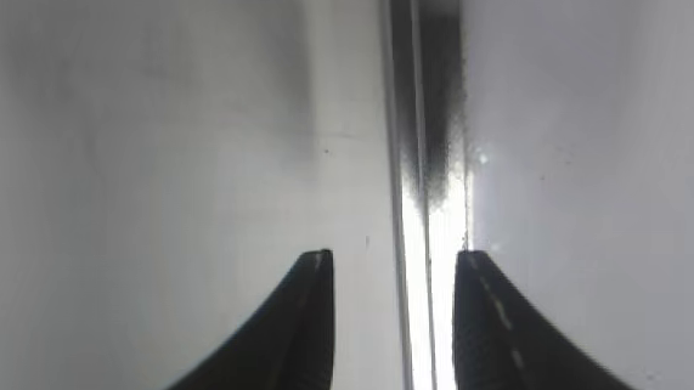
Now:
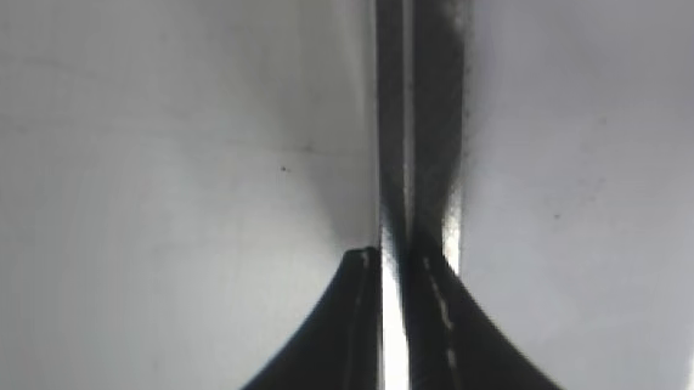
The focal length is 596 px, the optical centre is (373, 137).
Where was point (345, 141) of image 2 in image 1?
[372, 123]
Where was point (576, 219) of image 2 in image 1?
[557, 182]
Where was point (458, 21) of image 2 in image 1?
[455, 26]
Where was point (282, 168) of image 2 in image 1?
[324, 146]
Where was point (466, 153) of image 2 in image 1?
[466, 130]
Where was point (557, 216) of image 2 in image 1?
[542, 180]
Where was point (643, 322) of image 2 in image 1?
[620, 271]
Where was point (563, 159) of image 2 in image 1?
[543, 133]
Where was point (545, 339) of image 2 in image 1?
[539, 287]
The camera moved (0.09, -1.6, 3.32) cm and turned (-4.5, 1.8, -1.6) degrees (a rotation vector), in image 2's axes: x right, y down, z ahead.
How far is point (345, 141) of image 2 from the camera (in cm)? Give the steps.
In image 1: (372, 123)
Lens distortion: small
With the camera's turn undone = (372, 123) rotated by (4.5, -1.8, 1.6) degrees = (354, 76)
Parallax in y = 76 - 141 = -65 px
Pixels from centre = 76 - 137 = -61 px
Depth = (focal length * move down - pixels from centre * move ahead) / parallax = (596 * (-1.6) - (-61) * 3.32) / (-65) = (-953.6 - (-202.52)) / (-65) = -751.08 / (-65) = 11.6 cm
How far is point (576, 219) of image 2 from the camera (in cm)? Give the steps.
In image 1: (557, 182)
Lens distortion: small
With the camera's turn undone = (557, 182) rotated by (4.5, -1.8, 1.6) degrees = (535, 140)
Parallax in y = 140 - 219 = -79 px
Pixels from centre = 140 - 137 = 3 px
Depth = (focal length * move down - pixels from centre * move ahead) / parallax = (596 * (-1.6) - 3 * 3.32) / (-79) = (-953.6 - 9.96) / (-79) = -963.56 / (-79) = 12.2 cm
